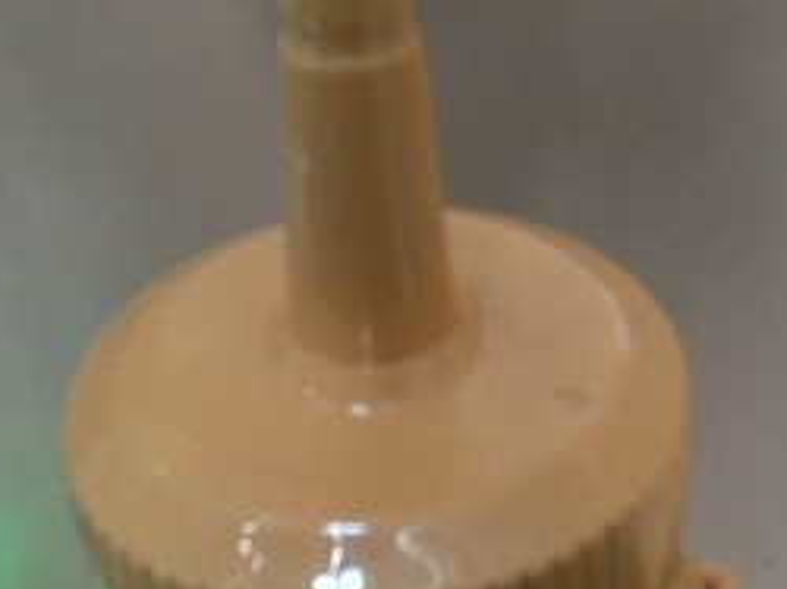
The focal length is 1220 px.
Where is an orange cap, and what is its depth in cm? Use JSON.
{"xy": [373, 445], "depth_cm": 8.9}
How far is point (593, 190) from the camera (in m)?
0.316
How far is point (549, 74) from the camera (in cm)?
29.9
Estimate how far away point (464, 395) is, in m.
0.094
